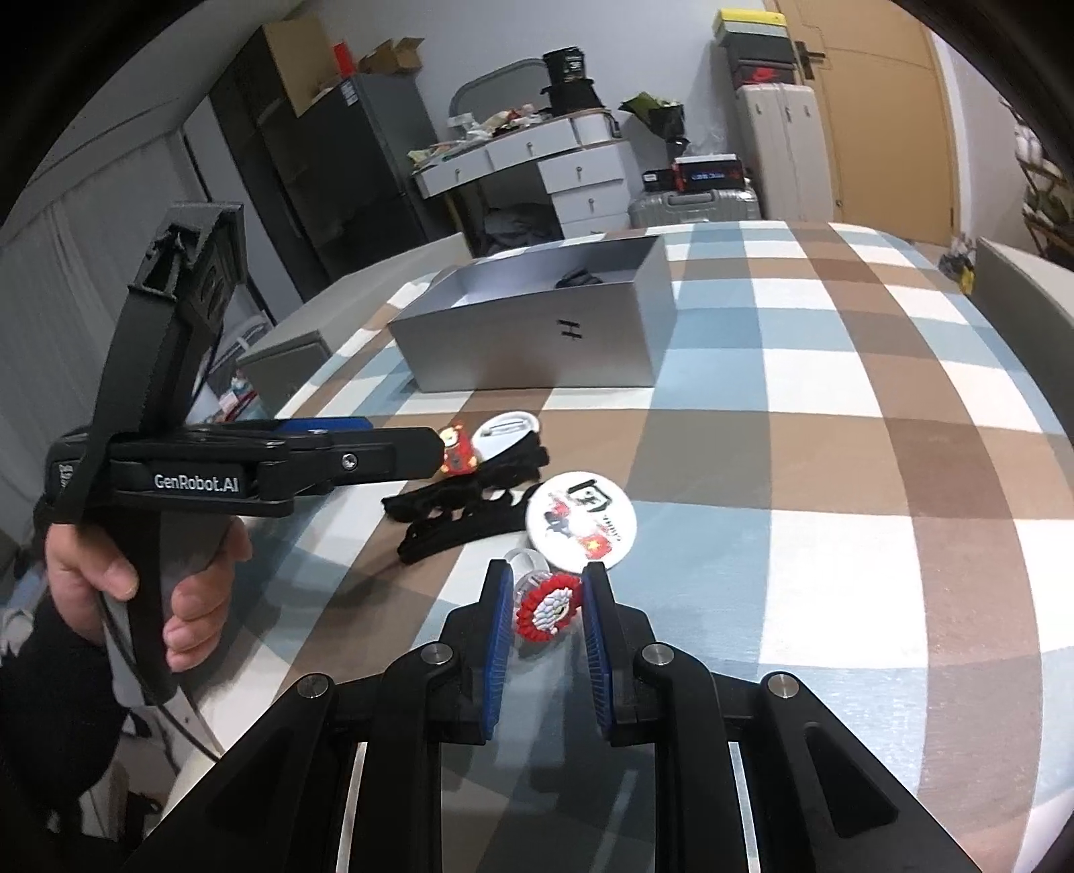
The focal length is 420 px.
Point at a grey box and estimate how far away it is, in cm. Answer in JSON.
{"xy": [497, 322], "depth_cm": 23.4}
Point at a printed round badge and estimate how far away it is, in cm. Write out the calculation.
Pixel: (579, 516)
Edge pixels: (528, 532), (634, 510)
Span in pixels = √((634 − 528)² + (532 − 510)²) = 108 px
Real span ≈ 4.3 cm
Distance from the camera = focal length × real span / span in pixels = 420 × 4.3 / 108 = 16.7 cm
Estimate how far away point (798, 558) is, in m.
0.129
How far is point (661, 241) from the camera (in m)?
0.236
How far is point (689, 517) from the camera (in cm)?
15.8
